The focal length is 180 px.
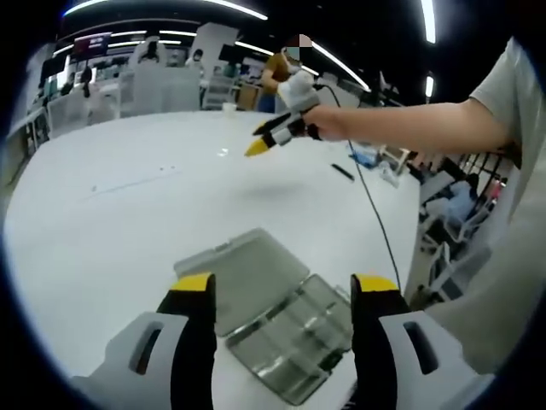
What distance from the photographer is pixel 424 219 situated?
209.7cm

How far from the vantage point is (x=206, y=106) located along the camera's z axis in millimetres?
2496

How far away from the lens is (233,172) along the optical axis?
0.48 metres

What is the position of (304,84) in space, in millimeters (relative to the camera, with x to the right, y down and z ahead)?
(43, -208, 285)

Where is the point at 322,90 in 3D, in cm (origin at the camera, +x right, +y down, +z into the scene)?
(26.5, -68.2, 97.7)

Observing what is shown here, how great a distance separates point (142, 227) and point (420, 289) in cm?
205.6

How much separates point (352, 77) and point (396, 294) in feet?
18.12

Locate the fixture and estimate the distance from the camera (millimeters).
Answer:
[281, 329], 206 millimeters

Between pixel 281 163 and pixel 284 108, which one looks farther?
pixel 284 108

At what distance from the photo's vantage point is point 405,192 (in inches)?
33.64

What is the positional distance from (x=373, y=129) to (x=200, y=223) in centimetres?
35.2

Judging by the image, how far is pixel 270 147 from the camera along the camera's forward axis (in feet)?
1.19

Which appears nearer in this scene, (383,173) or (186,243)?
(186,243)

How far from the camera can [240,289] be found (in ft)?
0.73

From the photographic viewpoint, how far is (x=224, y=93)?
253.4 centimetres

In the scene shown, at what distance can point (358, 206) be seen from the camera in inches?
21.31

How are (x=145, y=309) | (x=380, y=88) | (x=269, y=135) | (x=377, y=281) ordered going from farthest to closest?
(x=380, y=88)
(x=269, y=135)
(x=145, y=309)
(x=377, y=281)

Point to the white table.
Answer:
[102, 213]

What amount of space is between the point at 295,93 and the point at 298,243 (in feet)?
0.95
